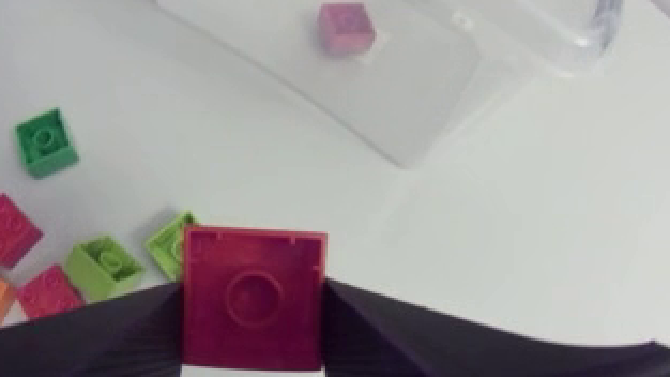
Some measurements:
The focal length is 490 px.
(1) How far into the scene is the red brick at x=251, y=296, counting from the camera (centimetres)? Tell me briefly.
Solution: Close to 9.9 cm.
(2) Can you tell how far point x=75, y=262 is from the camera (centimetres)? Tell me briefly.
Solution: Somewhere near 22.3 cm.
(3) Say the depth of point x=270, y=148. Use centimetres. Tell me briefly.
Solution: 30.4 cm, roughly.
